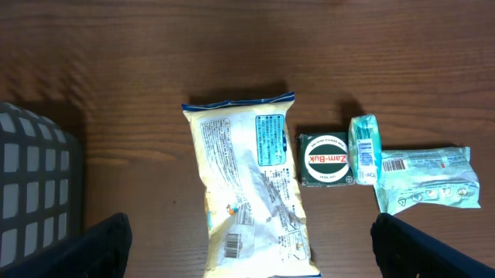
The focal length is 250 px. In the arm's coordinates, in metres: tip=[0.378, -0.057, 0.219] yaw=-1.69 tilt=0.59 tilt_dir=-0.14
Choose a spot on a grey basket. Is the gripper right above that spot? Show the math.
Grey basket: pixel (42, 157)
Where the gripper would land: (245, 192)
Gap right in the picture: about -0.192 m
Gap up in the picture: about 0.033 m
Picture right, in the arm's axes = (cos(yaw), sin(yaw)) = (cos(-1.69), sin(-1.69)) = (-0.119, -0.993)
Picture up, in the arm's axes = (-sin(yaw), cos(yaw)) = (0.993, -0.119)
Move = gap right * picture right + gap up * picture up = -0.192 * (-0.119, -0.993) + 0.033 * (0.993, -0.119) = (0.056, 0.187) m
Target = tip + move = (0.378, -0.057) + (0.056, 0.187) = (0.434, 0.130) m
Length of the move = sqrt(0.056^2 + 0.187^2) = 0.195 m
Lined up (within 0.02 m)? 0.195 >= 0.02, so no
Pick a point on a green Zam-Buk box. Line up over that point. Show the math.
Green Zam-Buk box: pixel (326, 169)
Where the gripper would land: (245, 192)
Gap right in the picture: about 0.095 m
Gap up in the picture: about 0.026 m
Picture right, in the arm's axes = (cos(yaw), sin(yaw)) = (cos(-1.69), sin(-1.69)) = (-0.119, -0.993)
Picture up, in the arm's axes = (-sin(yaw), cos(yaw)) = (0.993, -0.119)
Move = gap right * picture right + gap up * picture up = 0.095 * (-0.119, -0.993) + 0.026 * (0.993, -0.119) = (0.015, -0.097) m
Target = tip + move = (0.378, -0.057) + (0.015, -0.097) = (0.393, -0.154) m
Length of the move = sqrt(0.015^2 + (-0.097)^2) = 0.098 m
Lined up already (within 0.02 m)? 0.098 >= 0.02, so no
